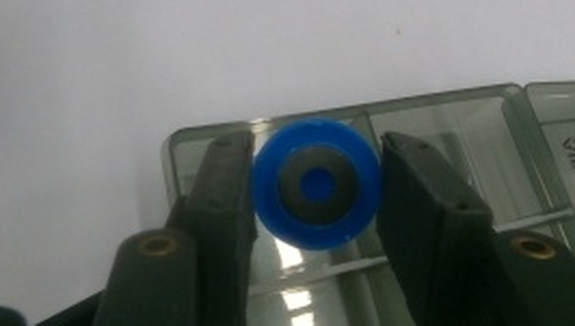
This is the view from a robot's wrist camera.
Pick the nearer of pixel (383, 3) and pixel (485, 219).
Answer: pixel (485, 219)
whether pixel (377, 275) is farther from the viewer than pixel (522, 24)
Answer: no
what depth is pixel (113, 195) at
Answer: roughly 0.168 metres
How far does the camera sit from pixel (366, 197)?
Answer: roughly 0.087 metres
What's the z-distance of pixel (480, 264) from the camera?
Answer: roughly 0.071 metres
